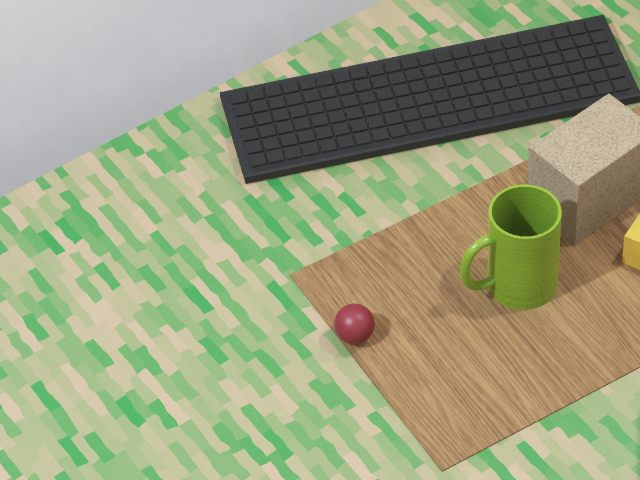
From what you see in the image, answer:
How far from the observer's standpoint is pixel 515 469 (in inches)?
81.34

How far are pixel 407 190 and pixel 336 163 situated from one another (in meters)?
0.08

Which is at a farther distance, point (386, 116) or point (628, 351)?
point (386, 116)

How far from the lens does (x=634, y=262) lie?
221.0cm

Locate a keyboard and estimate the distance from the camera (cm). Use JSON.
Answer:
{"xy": [425, 98], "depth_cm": 236.3}

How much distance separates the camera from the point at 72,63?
2.41 m

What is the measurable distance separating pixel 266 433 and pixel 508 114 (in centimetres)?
47.0

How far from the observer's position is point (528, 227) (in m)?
2.19

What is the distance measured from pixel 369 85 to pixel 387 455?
474mm

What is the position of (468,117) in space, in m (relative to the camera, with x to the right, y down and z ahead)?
(0.157, -0.130, 2.342)

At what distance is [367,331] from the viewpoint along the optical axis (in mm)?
2146

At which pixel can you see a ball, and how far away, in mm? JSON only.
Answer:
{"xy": [354, 323], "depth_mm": 2140}

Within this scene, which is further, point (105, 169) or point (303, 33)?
point (303, 33)

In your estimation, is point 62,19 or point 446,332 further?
point 62,19

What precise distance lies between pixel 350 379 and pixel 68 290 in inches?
12.18

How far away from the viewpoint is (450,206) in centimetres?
228.1

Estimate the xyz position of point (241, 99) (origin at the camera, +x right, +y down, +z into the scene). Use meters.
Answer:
(-0.084, -0.151, 2.375)

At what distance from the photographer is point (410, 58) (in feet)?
7.89

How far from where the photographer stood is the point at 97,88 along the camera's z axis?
2460 mm
